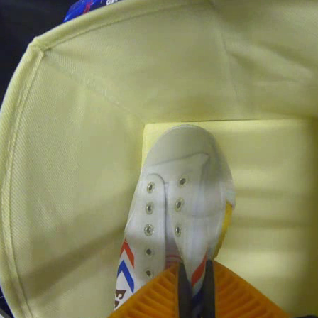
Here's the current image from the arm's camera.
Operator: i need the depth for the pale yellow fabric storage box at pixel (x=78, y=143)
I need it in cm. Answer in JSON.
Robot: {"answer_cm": 15.1}
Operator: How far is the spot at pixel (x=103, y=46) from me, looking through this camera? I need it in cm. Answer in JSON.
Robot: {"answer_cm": 11.2}
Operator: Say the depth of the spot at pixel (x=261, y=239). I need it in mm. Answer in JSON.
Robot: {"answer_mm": 189}
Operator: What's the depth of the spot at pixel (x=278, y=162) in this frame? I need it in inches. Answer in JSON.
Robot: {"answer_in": 7.5}
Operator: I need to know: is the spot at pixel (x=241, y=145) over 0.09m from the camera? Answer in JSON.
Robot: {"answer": true}
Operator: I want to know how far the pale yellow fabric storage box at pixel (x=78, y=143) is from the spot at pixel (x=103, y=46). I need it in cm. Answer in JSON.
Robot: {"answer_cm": 7.3}
